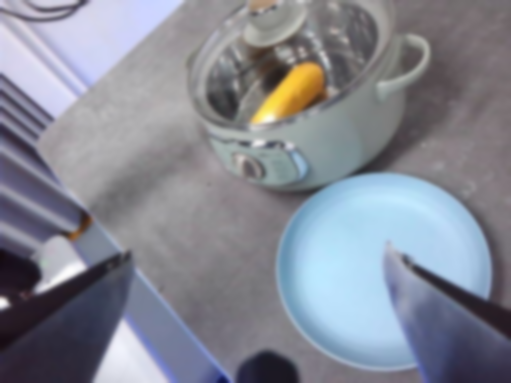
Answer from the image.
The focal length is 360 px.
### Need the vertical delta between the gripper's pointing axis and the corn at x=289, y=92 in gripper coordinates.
up 2.5 centimetres

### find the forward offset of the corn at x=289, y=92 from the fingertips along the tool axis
33.6 centimetres

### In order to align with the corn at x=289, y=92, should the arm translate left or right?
right

